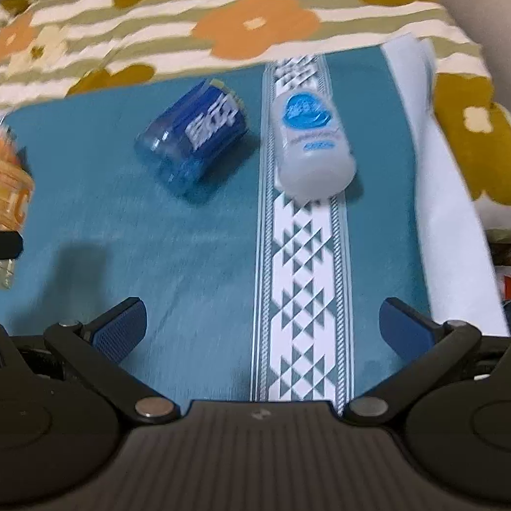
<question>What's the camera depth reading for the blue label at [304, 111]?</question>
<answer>Maybe 27 centimetres.</answer>
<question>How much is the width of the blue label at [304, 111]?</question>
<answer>Looks like 3 centimetres.</answer>
